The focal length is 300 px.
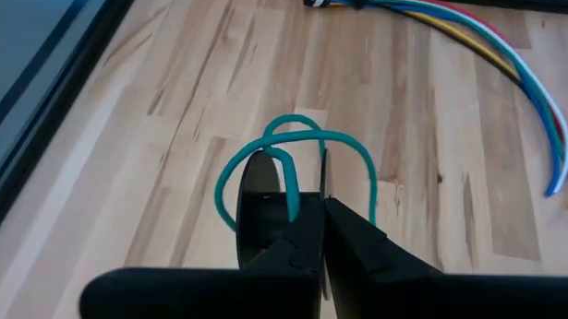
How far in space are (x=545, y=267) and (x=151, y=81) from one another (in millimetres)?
477

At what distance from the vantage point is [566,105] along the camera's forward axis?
1.150 feet

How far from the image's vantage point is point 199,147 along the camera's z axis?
0.342 meters

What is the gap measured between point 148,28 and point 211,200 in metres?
0.283

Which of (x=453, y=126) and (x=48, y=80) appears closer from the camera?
(x=453, y=126)

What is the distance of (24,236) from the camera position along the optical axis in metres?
0.304

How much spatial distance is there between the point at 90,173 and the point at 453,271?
1.276 feet

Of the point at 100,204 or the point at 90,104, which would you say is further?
the point at 90,104

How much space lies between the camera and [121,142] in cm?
34.8

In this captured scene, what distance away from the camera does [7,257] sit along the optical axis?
0.295 metres

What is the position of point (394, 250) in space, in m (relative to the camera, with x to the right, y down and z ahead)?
(0.025, 0.020, 0.066)

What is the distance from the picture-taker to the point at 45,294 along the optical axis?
0.280 metres

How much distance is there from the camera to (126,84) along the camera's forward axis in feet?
1.264

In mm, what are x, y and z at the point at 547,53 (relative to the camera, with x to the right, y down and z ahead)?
(349, -141, 387)

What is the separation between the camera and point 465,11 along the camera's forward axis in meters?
0.415

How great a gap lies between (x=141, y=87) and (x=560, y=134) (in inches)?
19.55

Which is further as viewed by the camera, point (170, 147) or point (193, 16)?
point (193, 16)

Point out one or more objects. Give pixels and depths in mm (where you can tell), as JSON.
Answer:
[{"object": "small dark disc", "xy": [260, 179], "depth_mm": 141}, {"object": "cord", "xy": [291, 177]}]
